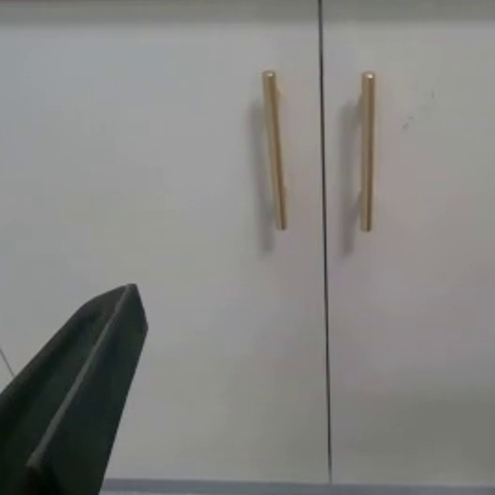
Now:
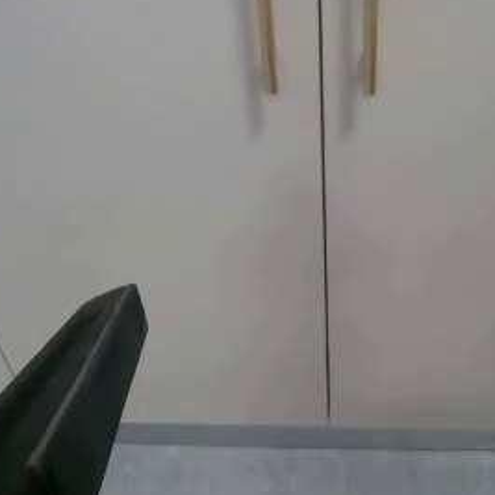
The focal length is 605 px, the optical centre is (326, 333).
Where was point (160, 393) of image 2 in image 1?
[177, 455]
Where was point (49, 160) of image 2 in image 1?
[84, 270]
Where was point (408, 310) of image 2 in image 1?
[401, 390]
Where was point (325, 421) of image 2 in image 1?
[327, 479]
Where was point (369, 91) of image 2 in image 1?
[366, 226]
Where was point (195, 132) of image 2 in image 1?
[213, 250]
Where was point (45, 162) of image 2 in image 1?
[81, 272]
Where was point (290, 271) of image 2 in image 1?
[295, 359]
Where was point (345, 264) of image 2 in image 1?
[345, 353]
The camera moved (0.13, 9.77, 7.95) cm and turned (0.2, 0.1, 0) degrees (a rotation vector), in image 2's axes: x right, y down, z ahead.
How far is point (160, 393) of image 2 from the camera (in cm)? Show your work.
In image 1: (177, 455)
Lens distortion: small
With the camera's turn undone = (177, 455) rotated by (-0.2, -0.1, 0) degrees = (176, 457)
Parallax in y = 457 − 393 = 64 px
Pixels from centre = 457 − 333 = 124 px
Depth = (focal length × move down − pixels from centre × move ahead) / parallax = (605 × 9.77 − 124 × 7.95) / 64 = (5910.85 − 985.8) / 64 = 4925.05 / 64 = 77.0 cm
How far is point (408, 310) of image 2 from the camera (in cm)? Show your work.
In image 1: (401, 390)
Lens distortion: small
With the camera's turn undone = (401, 390) rotated by (-0.2, -0.1, 0) degrees = (400, 392)
Parallax in y = 392 − 310 = 82 px
Pixels from centre = 392 − 333 = 59 px
Depth = (focal length × move down − pixels from centre × move ahead) / parallax = (605 × 9.77 − 59 × 7.95) / 82 = (5910.85 − 469.05) / 82 = 5441.8 / 82 = 66.4 cm
